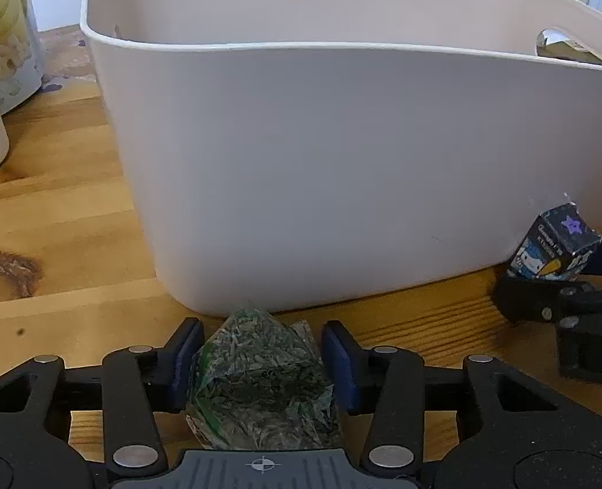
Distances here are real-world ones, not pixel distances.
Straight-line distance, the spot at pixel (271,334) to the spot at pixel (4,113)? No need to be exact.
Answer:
30 centimeters.
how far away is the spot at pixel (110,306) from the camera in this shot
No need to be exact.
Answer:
17 centimeters.
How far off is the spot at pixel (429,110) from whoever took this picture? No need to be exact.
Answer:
10 centimeters.
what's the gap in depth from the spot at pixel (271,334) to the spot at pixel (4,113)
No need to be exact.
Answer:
15 centimeters.
